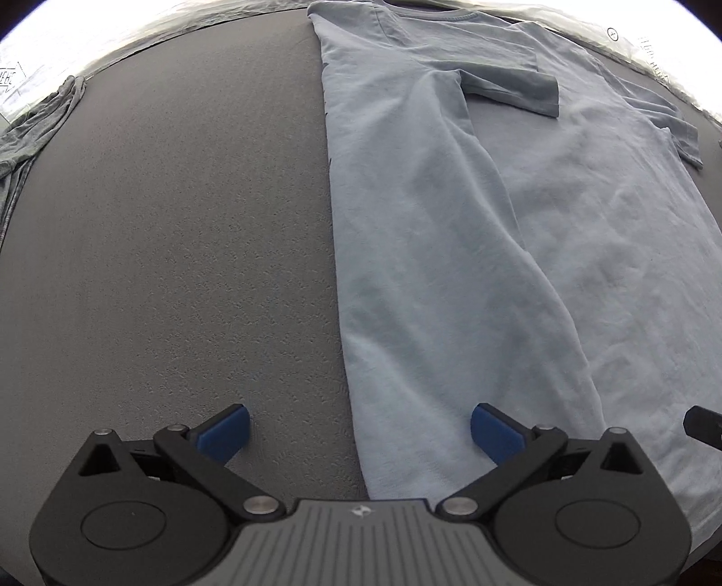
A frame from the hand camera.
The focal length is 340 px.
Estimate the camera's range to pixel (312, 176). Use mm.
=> Depth: 187 mm.
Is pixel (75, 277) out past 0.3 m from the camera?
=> No.
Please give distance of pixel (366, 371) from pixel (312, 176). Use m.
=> Roughly 0.124 m in a straight line.
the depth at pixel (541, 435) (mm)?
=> Somewhere near 88 mm.
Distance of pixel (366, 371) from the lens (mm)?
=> About 135 mm from the camera.
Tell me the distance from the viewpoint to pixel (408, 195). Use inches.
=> Depth: 6.6 in.
